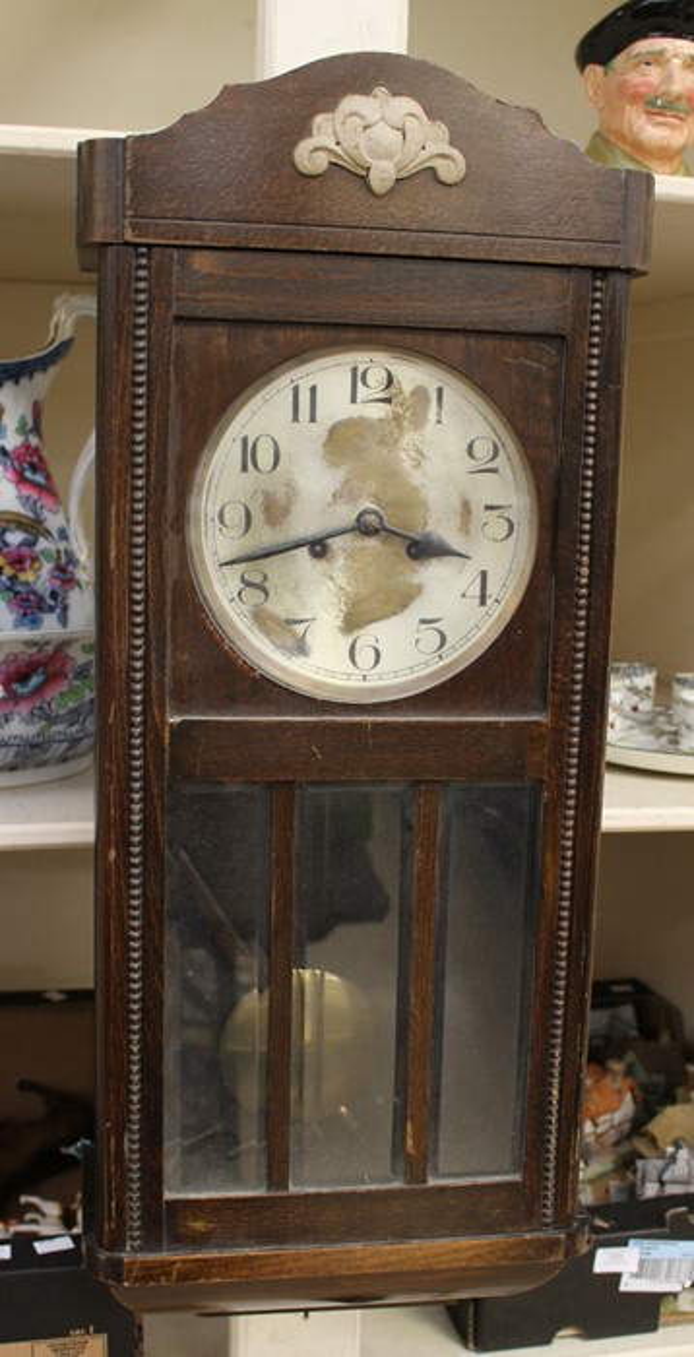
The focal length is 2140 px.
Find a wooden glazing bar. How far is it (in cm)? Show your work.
Location: (280, 993)
Endpoints: (276, 1187), (283, 784)
Span in pixels = √((283 − 276)² + (1187 − 784)²) = 403 px
Real span ≈ 25.0 cm
Depth = focal length × real span ÷ span in pixels = 2140 × 25.0 ÷ 403 = 132.8 cm
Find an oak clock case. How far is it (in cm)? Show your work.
Location: (351, 685)
Endpoints: (332, 1295), (371, 55)
Span in pixels = √((371 − 332)² + (1295 − 55)²) = 1241 px
Real span ≈ 75.6 cm
Depth = focal length × real span ÷ span in pixels = 2140 × 75.6 ÷ 1241 = 130.4 cm
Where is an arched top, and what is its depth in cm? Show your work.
Location: (367, 173)
Endpoints: (84, 157), (650, 185)
Span in pixels = √((650 − 84)² + (185 − 157)²) = 567 px
Real span ≈ 33.2 cm
Depth = focal length × real span ÷ span in pixels = 2140 × 33.2 ÷ 567 = 125.3 cm
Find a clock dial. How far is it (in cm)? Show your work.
Location: (363, 526)
Endpoints: (297, 689), (425, 359)
Span in pixels = √((425 − 297)² + (689 − 359)²) = 354 px
Real span ≈ 21.4 cm
Depth = focal length × real span ÷ span in pixels = 2140 × 21.4 ÷ 354 = 129.4 cm
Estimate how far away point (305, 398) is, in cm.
127.9
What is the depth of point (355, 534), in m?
1.296
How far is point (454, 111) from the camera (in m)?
1.263
